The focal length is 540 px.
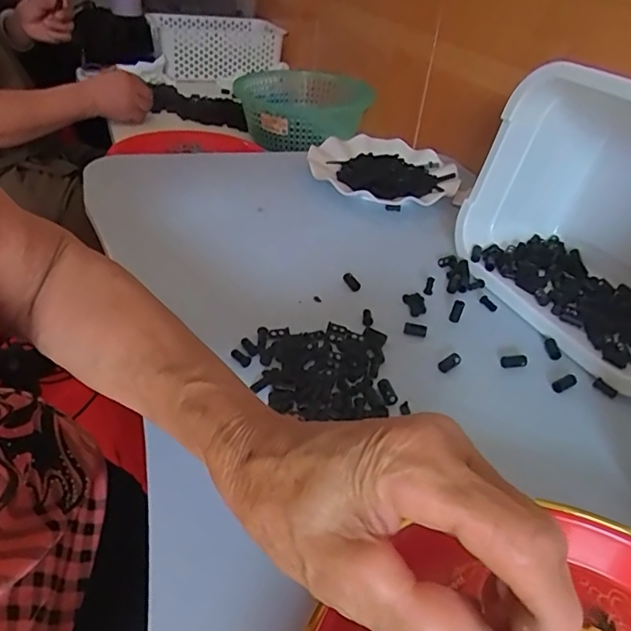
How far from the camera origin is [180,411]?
0.791 ft

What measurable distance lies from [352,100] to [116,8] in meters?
0.847

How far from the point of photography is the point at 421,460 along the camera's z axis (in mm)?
163

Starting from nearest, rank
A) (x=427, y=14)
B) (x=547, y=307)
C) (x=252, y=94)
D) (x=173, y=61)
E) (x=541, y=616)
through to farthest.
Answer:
(x=541, y=616)
(x=547, y=307)
(x=427, y=14)
(x=252, y=94)
(x=173, y=61)

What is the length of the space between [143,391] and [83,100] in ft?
2.858

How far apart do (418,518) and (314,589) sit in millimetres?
40

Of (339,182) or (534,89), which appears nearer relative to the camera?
(534,89)

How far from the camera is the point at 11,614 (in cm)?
31.7

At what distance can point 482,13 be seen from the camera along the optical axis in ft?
2.282

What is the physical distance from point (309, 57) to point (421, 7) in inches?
20.93

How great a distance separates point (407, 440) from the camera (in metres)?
0.167

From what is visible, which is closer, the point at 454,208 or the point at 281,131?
the point at 454,208

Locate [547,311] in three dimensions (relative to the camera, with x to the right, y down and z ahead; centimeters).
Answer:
(19.7, -0.4, 46.0)

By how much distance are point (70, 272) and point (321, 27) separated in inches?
44.31

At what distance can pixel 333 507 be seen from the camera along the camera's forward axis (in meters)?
0.171

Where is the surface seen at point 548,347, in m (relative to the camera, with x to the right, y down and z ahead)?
(0.187, 0.026, 0.432)

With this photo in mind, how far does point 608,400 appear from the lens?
0.389m

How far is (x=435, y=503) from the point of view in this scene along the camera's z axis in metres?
0.157

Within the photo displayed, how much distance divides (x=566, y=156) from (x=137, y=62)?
1111 millimetres

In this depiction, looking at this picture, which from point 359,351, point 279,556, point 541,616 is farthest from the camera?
point 359,351

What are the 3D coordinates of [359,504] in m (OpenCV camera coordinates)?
(0.014, 0.060, 0.171)

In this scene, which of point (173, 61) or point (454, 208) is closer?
point (454, 208)

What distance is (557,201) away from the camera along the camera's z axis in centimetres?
62.5
